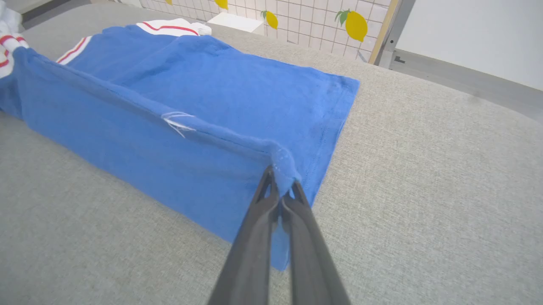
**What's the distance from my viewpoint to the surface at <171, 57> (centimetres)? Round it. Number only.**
30

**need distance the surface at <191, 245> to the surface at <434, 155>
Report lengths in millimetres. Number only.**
261

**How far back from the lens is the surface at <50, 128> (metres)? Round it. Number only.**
0.24

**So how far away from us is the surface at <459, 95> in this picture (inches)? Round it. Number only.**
12

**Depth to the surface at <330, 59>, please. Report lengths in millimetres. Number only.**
345

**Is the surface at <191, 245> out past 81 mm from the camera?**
yes

